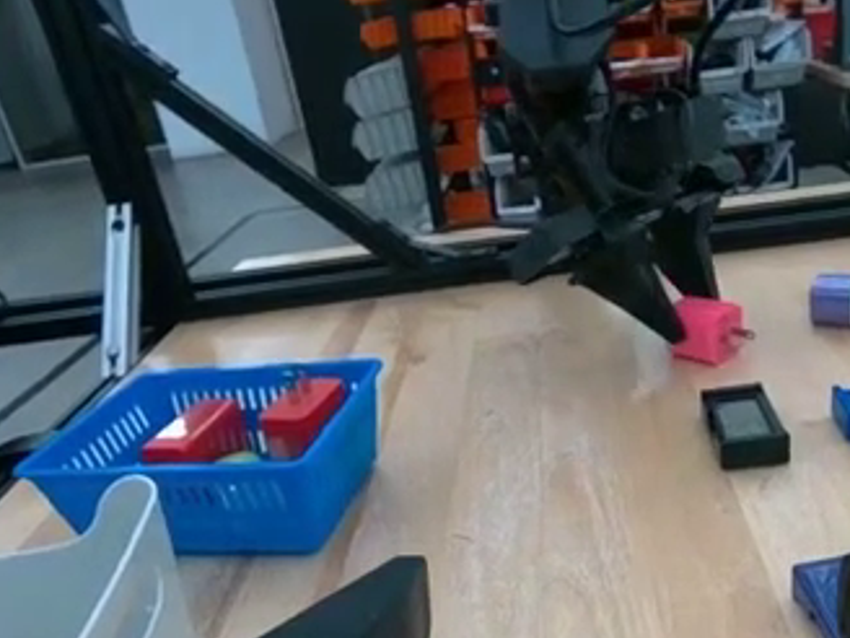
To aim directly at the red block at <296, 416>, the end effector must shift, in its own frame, down.
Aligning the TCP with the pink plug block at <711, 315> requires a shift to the right.
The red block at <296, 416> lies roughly 12.5 inches from the fingertips.
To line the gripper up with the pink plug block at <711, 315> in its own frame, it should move 3.5 inches to the right and 2.2 inches down.
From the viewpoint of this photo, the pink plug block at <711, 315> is 21.1 inches away.
